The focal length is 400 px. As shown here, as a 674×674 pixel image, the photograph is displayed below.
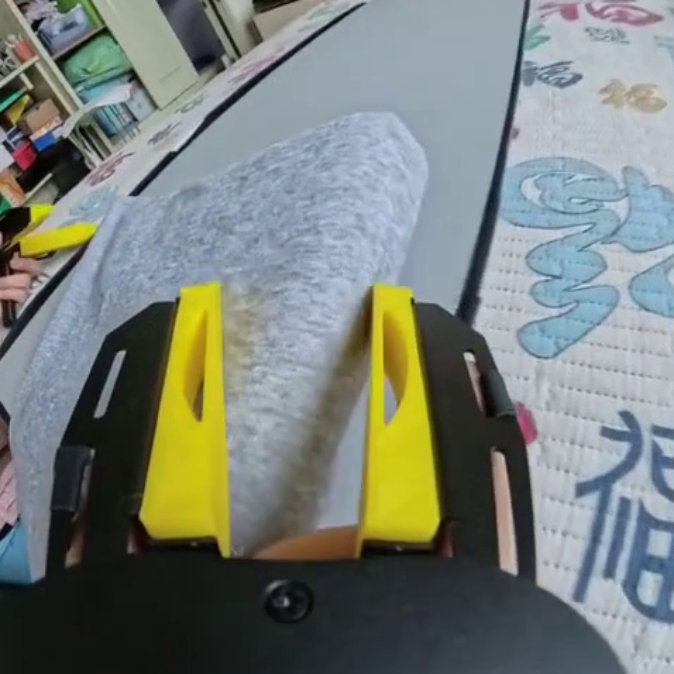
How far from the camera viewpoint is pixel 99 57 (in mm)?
2045

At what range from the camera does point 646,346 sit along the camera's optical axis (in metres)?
0.197

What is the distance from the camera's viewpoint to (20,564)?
56.6cm

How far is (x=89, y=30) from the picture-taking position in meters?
1.897

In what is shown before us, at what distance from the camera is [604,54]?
398 millimetres

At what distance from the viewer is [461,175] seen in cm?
30.9

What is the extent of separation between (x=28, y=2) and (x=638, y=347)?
3353mm

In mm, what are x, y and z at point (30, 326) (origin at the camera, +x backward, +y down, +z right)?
(-436, -6, -409)

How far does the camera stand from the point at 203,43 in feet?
9.119

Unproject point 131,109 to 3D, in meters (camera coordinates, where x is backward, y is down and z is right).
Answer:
(-2.410, -1.689, -1.507)

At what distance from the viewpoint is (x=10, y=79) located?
162.7 centimetres

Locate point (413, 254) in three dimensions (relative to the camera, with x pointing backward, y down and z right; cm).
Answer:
(-27.4, -5.7, 5.5)

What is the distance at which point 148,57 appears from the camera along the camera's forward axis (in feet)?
7.585
